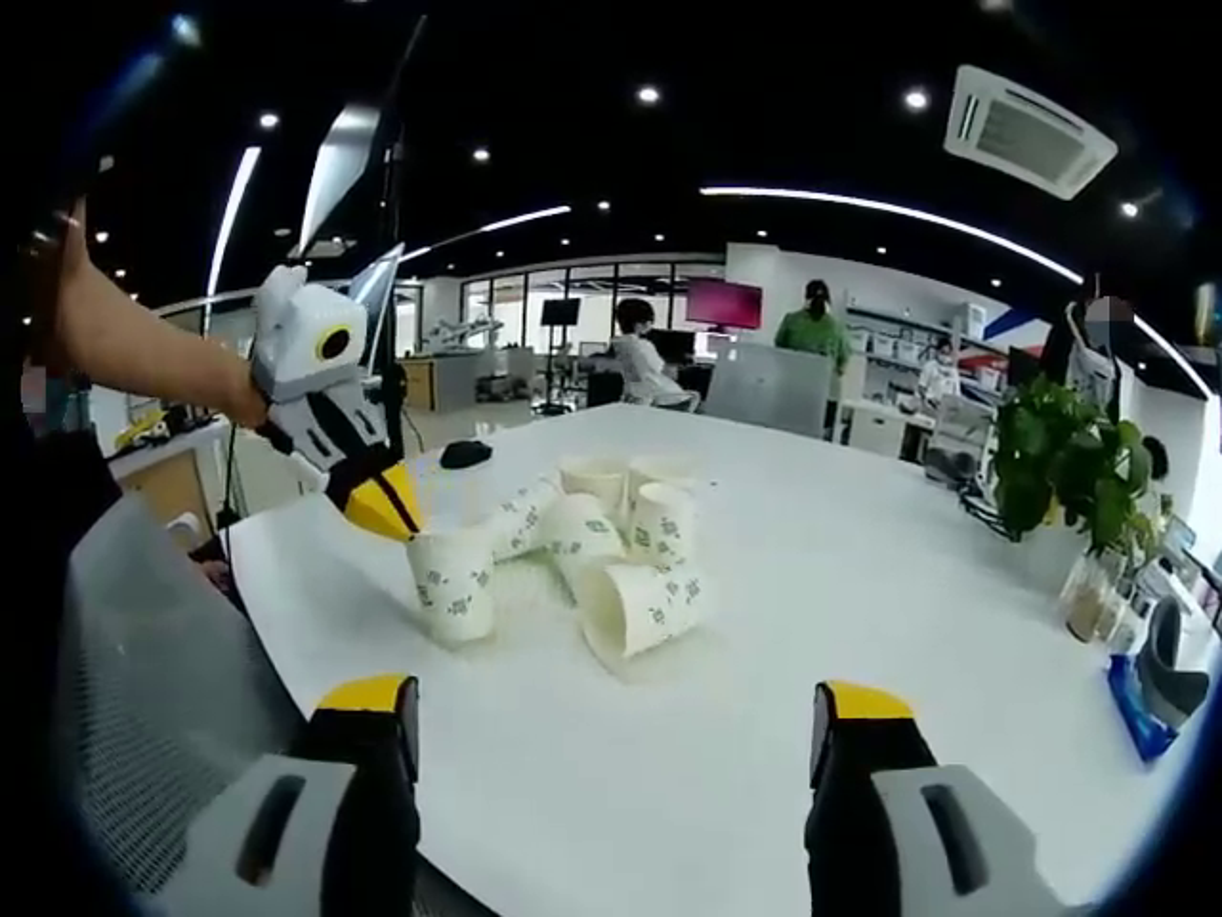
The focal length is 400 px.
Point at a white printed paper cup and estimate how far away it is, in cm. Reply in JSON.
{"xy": [600, 478], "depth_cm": 39.2}
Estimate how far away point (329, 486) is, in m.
0.21
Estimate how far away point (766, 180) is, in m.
2.67
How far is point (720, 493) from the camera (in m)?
0.60
